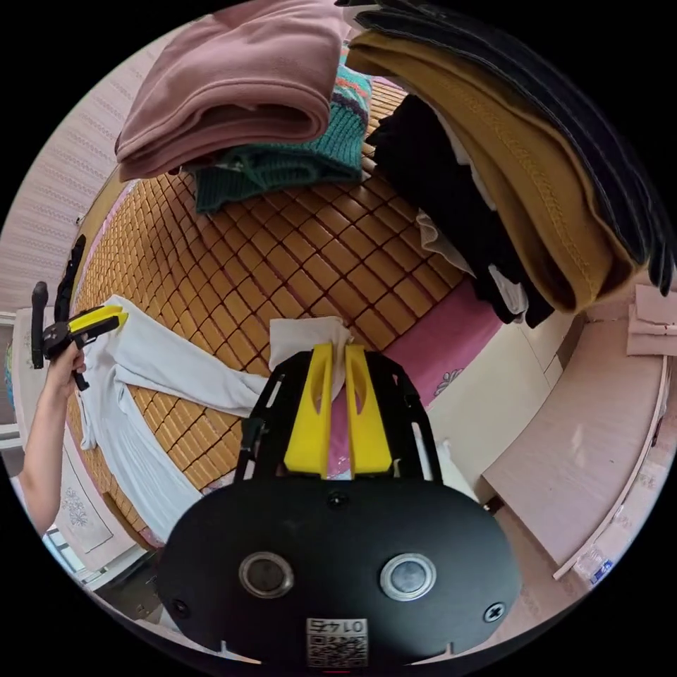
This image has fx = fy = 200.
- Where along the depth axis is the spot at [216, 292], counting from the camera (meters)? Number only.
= 0.192
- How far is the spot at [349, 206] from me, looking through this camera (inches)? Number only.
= 6.8
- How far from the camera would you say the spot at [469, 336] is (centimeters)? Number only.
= 17.0
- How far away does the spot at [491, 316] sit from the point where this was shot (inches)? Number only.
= 6.6
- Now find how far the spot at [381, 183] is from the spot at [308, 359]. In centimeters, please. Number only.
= 20.4
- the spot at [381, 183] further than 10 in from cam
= no
